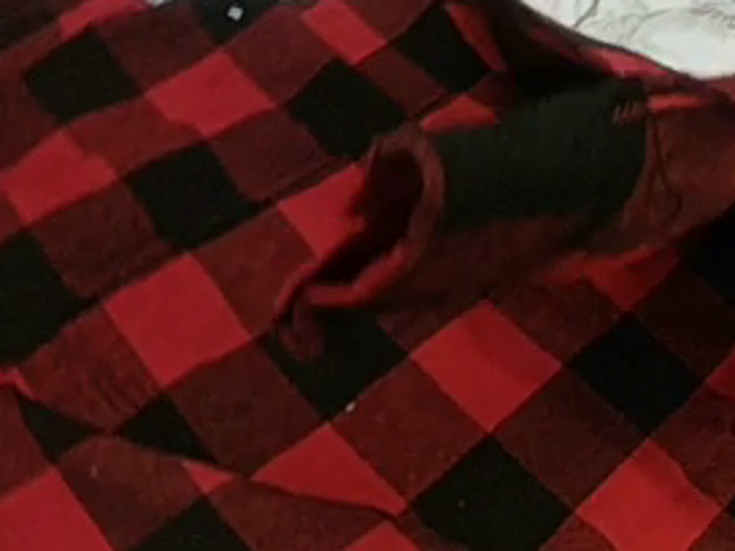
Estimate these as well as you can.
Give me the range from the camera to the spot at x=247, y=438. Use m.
0.299
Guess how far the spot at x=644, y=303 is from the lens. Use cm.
34.6
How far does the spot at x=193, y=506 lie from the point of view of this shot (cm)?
26.3
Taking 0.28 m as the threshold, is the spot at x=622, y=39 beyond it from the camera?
Yep
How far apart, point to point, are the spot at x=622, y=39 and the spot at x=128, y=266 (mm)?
264
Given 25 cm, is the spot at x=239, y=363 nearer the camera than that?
Nope
